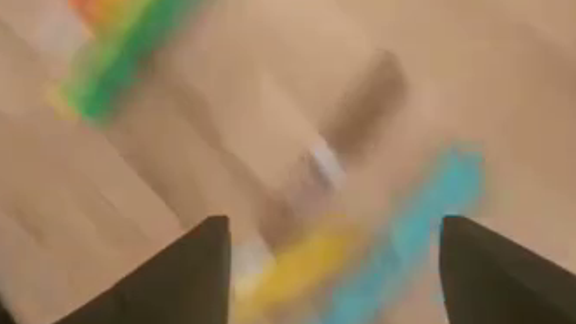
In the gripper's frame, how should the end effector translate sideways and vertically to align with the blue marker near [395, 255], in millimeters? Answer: Move the gripper 40 mm right and 83 mm down.
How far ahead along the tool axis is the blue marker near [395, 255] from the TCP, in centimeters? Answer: 13.0 cm more.
